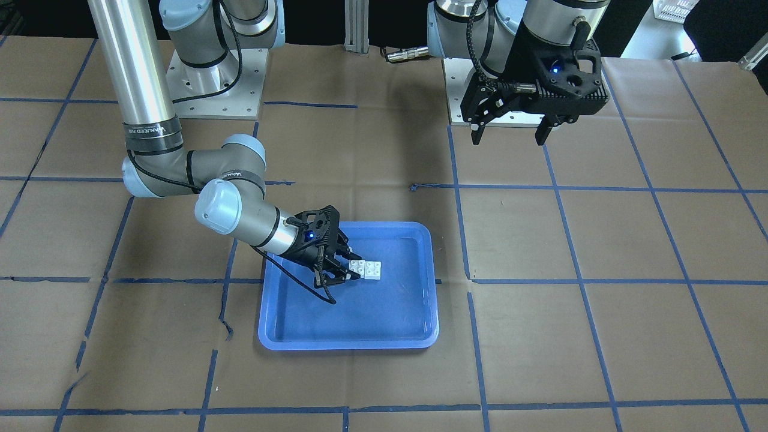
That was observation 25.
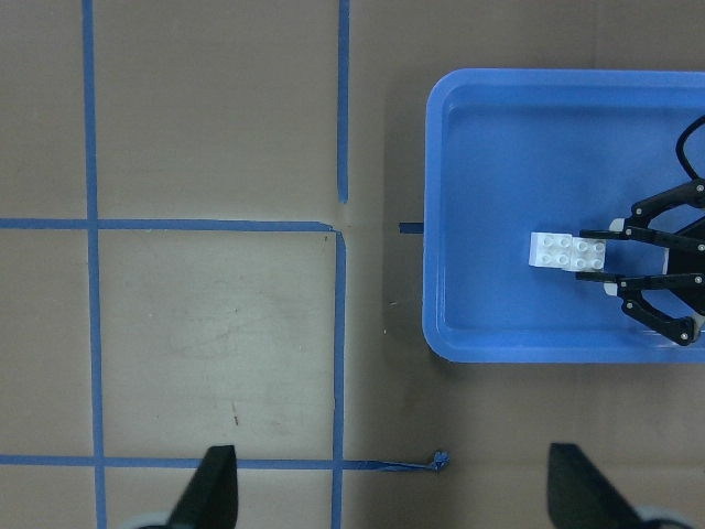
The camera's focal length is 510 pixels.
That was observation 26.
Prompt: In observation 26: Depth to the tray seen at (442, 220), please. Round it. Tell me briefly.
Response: Approximately 49 cm.

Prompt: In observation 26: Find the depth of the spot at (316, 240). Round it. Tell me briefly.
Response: Around 50 cm.

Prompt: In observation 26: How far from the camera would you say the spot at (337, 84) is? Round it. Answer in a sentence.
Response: It's about 48 cm away.

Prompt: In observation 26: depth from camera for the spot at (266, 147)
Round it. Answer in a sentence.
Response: I'd say 49 cm.

